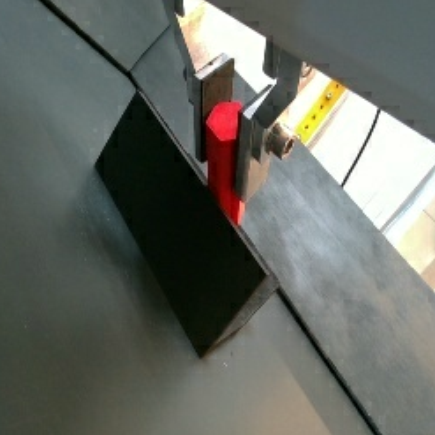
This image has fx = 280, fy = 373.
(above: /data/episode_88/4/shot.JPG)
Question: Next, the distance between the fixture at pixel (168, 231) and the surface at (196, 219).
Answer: ~1.9 cm

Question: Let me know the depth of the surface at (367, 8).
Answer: ~5.7 cm

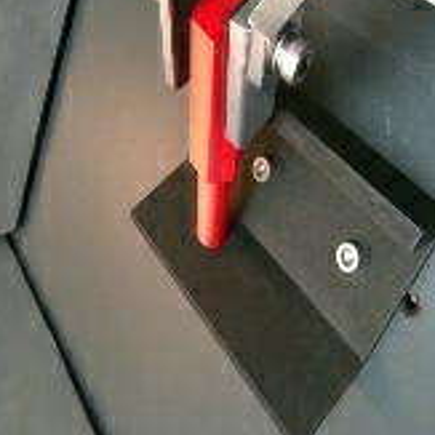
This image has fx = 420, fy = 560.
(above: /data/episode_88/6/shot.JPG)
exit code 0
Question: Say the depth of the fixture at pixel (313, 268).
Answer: ~19.3 cm

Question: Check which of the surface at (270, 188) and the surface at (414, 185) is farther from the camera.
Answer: the surface at (270, 188)

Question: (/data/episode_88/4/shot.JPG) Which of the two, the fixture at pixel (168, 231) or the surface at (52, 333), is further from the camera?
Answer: the fixture at pixel (168, 231)

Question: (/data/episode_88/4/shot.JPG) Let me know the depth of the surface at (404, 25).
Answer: ~5.5 cm

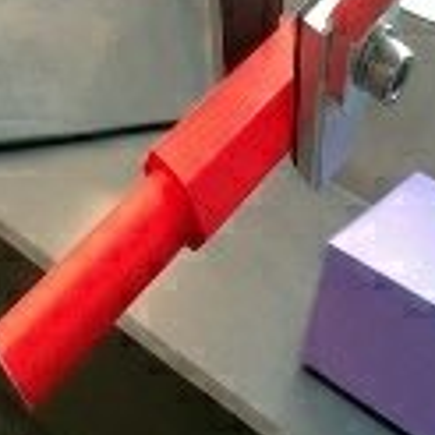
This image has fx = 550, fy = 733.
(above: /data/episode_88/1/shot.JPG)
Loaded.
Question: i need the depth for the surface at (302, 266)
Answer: ~38.0 cm

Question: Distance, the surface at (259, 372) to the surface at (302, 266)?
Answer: ~12.4 cm

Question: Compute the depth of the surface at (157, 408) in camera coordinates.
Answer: ~16.4 cm

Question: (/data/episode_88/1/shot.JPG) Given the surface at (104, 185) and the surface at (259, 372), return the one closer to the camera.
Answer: the surface at (259, 372)

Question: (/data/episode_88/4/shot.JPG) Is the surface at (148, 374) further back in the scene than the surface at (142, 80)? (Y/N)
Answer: N

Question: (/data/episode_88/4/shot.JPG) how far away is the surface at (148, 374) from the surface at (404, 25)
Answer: ~11.2 cm

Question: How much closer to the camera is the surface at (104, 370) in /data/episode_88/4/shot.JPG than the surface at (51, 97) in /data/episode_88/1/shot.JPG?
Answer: 33.1 cm

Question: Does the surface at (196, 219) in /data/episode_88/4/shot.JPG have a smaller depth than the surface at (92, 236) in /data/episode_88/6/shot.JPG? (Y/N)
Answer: Y

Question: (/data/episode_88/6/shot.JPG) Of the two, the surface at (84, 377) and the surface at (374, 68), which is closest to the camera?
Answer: the surface at (374, 68)

